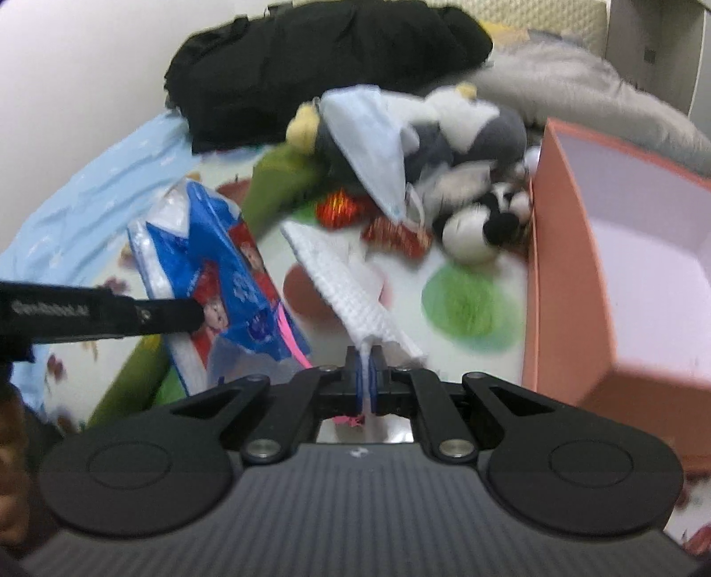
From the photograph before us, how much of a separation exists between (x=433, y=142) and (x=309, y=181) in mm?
158

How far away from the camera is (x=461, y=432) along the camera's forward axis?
0.201ft

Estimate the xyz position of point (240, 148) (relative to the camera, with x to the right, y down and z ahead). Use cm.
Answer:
(-21.4, -22.2, 52.7)

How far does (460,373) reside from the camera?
0.749 ft

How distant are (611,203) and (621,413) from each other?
1.136ft

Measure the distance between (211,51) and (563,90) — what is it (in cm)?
68.9

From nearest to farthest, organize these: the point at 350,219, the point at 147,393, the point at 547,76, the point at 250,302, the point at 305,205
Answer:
the point at 250,302 → the point at 147,393 → the point at 350,219 → the point at 305,205 → the point at 547,76

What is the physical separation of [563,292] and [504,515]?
0.178 meters

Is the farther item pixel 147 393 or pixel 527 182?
pixel 527 182

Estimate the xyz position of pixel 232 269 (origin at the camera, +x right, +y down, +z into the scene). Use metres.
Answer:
(-0.071, -0.003, 0.173)

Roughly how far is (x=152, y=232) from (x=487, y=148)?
36.7cm

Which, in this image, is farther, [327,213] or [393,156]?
[327,213]

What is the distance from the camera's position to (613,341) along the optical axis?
0.329 feet

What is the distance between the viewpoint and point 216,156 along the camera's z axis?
0.521 metres

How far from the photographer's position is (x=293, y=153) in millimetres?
383

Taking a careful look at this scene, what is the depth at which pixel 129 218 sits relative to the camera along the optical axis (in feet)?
1.305

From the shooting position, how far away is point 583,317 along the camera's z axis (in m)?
0.137

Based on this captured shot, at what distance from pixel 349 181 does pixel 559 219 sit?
0.878ft

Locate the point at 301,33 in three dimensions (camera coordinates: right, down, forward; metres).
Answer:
(-0.114, -0.458, 0.498)

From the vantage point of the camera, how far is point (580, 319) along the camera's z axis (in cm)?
14.1

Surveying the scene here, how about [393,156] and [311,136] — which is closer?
[393,156]

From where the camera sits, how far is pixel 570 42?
919 mm

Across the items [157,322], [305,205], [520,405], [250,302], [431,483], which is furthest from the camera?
[305,205]
